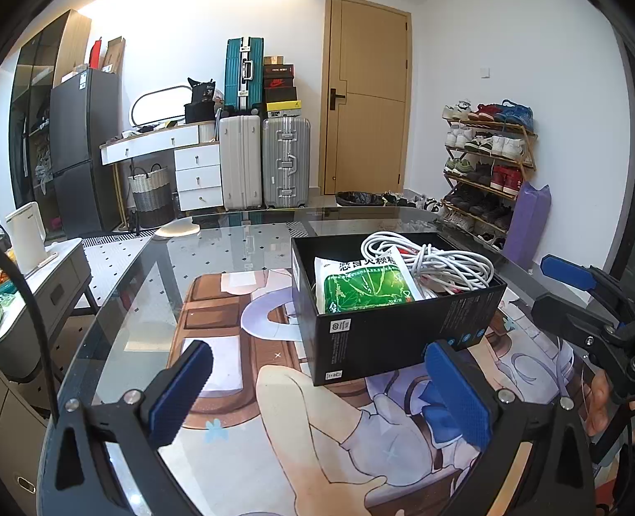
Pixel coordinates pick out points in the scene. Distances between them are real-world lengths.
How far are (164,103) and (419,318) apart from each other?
7.738 feet

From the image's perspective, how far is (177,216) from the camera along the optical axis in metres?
1.812

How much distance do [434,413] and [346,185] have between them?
2475 mm

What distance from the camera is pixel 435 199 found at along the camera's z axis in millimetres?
2144

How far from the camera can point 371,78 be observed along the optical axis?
77.06 inches

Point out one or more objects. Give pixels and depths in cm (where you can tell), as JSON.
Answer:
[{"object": "green packet", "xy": [363, 289], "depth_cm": 18.8}, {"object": "glass table", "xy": [127, 324]}]

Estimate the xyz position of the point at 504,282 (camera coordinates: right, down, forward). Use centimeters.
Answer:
(16.7, 2.0, 18.2)

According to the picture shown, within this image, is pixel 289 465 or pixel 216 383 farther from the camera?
pixel 216 383

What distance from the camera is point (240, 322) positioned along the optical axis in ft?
0.789

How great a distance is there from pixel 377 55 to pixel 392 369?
269.0cm

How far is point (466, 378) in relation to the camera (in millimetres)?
71

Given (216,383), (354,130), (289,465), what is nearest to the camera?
(289,465)

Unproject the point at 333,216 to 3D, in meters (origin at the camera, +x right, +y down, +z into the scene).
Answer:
(0.035, -0.093, 0.557)

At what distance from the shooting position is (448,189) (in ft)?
6.404

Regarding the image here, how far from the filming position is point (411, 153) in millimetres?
2350

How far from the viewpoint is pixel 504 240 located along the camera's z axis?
1282 millimetres

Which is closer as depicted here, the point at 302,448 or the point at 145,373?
the point at 302,448

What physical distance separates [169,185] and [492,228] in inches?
94.04
